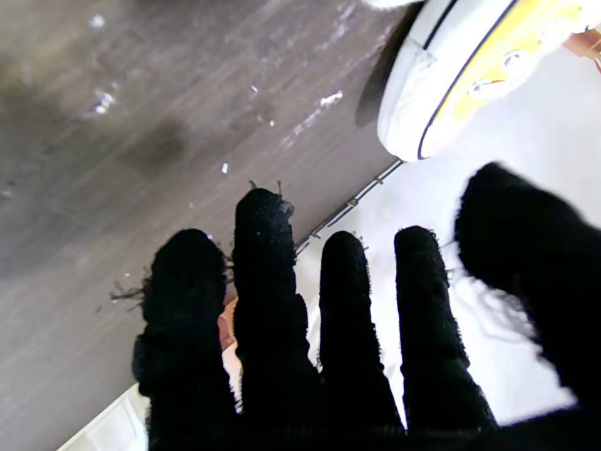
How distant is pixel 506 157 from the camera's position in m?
0.46

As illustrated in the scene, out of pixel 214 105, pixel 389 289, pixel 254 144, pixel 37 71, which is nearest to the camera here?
pixel 37 71

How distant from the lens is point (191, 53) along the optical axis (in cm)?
9.5

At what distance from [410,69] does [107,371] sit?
1.200 feet

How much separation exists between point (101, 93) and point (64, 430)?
1.655 ft

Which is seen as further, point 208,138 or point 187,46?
point 208,138

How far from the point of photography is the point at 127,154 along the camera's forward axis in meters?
0.11

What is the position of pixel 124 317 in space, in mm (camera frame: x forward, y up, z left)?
(247, -64, 121)

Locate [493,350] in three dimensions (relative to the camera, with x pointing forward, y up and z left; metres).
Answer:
(0.412, -0.159, -0.245)

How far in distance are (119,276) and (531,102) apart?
54.1 centimetres

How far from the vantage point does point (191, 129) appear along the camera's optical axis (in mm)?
122

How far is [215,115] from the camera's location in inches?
4.93

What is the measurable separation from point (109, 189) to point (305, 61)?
0.09 m

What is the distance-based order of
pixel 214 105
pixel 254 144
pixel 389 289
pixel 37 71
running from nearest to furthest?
1. pixel 37 71
2. pixel 214 105
3. pixel 254 144
4. pixel 389 289

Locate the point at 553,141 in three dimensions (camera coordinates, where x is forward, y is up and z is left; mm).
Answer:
(442, 117, -350)

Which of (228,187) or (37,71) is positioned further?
(228,187)

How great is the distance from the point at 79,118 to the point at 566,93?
58.2 centimetres

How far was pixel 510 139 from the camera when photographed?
0.46m

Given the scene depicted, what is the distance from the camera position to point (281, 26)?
4.32 inches

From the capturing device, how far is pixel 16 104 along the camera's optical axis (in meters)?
0.07

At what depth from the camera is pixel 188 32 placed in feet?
0.29

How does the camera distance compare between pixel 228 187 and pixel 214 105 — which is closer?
pixel 214 105

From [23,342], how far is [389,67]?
237mm
